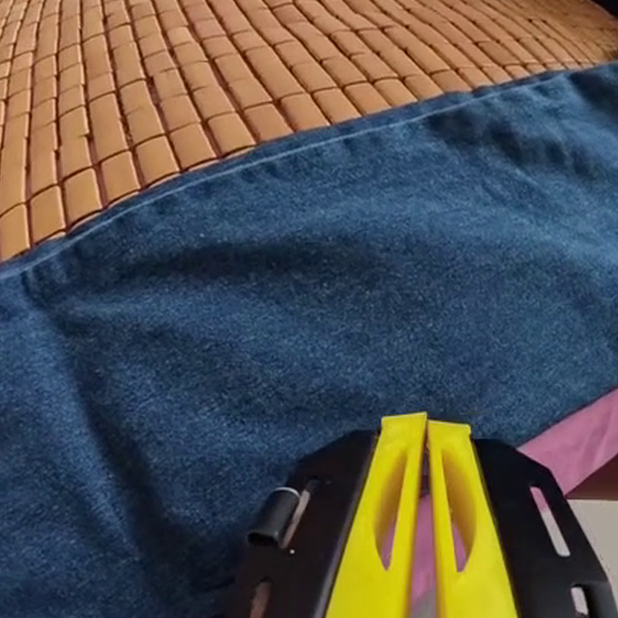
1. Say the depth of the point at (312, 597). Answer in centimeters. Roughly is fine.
6
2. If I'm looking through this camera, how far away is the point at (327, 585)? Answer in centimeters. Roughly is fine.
7
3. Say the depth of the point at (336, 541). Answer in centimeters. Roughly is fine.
8
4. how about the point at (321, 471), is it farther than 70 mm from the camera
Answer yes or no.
Yes
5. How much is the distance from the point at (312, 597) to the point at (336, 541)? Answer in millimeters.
14
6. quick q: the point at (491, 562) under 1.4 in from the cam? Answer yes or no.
No
